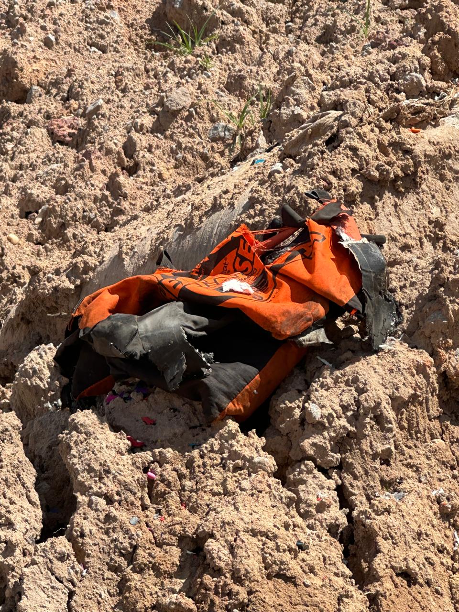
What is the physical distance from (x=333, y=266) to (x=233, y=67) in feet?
9.05

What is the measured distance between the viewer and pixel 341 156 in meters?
3.41

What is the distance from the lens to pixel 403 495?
8.57ft

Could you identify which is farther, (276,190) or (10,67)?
(10,67)

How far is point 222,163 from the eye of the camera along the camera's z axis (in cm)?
437

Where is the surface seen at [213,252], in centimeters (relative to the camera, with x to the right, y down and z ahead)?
(-7, -23, 327)

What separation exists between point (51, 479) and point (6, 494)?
31cm

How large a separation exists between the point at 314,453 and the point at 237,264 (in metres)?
0.90

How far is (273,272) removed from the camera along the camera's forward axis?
294 centimetres

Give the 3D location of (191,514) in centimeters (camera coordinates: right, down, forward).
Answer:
(-13, 71, 256)

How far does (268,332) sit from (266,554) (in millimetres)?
833

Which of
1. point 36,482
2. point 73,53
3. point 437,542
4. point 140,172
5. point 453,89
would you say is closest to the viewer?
point 437,542

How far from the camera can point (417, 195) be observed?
3.46m

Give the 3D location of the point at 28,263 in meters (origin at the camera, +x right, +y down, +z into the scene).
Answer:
(-1.20, -0.26, 4.50)

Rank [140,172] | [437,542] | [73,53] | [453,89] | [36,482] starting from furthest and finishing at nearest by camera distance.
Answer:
[73,53]
[140,172]
[453,89]
[36,482]
[437,542]

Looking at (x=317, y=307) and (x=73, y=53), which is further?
(x=73, y=53)

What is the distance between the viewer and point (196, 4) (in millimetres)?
5477

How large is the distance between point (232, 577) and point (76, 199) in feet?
9.30

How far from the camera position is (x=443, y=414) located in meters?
2.89

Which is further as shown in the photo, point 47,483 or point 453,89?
point 453,89

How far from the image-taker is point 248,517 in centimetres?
243

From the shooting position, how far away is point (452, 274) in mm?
2998

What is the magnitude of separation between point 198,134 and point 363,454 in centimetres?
274
